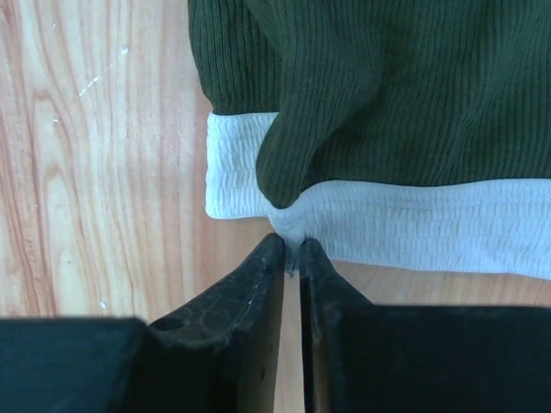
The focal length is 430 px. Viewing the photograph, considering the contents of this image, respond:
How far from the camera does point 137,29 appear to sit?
12.7 centimetres

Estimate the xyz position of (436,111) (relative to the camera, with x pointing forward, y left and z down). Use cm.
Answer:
(11.5, -4.5, -2.7)

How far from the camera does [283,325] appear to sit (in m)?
0.17

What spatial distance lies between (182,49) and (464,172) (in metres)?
0.09

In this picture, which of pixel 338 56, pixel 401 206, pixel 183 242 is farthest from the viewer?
pixel 183 242

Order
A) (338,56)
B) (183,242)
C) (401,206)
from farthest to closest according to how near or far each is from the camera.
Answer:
1. (183,242)
2. (401,206)
3. (338,56)

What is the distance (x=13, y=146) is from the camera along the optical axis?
5.58 inches

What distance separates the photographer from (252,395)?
8.3 centimetres

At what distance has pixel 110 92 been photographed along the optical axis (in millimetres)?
135

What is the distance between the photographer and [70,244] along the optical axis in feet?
0.51

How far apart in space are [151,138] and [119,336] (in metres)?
0.11

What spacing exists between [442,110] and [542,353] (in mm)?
96

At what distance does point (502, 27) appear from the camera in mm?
107

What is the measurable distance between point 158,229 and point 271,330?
59 mm

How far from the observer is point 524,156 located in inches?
4.69

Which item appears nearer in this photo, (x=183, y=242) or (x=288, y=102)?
(x=288, y=102)

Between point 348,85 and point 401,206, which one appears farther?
point 401,206

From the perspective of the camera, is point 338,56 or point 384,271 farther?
point 384,271

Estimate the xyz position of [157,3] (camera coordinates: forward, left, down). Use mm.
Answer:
(125, 34, -59)

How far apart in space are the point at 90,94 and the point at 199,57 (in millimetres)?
37

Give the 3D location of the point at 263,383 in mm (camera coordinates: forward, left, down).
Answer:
(100, 3, 41)

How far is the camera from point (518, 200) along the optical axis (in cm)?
12.5

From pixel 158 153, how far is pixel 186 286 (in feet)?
0.17
